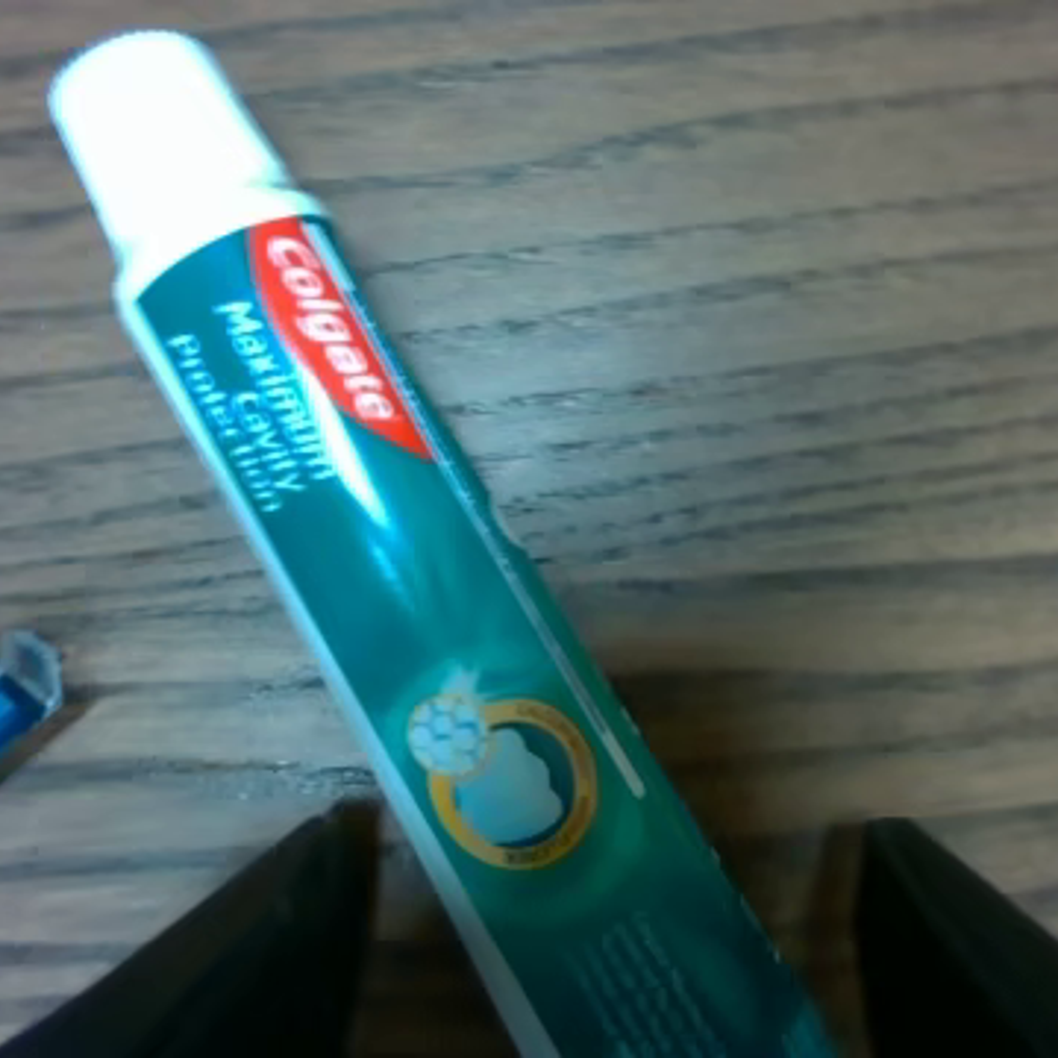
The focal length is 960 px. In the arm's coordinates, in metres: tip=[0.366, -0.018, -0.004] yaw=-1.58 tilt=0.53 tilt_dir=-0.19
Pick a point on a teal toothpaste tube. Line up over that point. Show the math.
Teal toothpaste tube: at (624, 956)
Going straight down, the gripper lands at: (592, 875)
Error right in the picture: about 0.002 m
Error up in the picture: about -0.005 m
Picture right, in the arm's axes = (cos(yaw), sin(yaw)) = (cos(-1.58), sin(-1.58)) = (-0.009, -1.000)
Picture up, in the arm's axes = (-sin(yaw), cos(yaw)) = (1.000, -0.009)
Move = error right * picture right + error up * picture up = 0.002 * (-0.009, -1.000) + (-0.005) * (1.000, -0.009) = (-0.005, -0.002) m
Goal = tip + move = (0.366, -0.018) + (-0.005, -0.002) = (0.361, -0.020) m
Length of the move = sqrt((-0.005)^2 + (-0.002)^2) = 0.005 m
Lined up to begin with (within 0.02 m)? 0.005 < 0.02, so yes
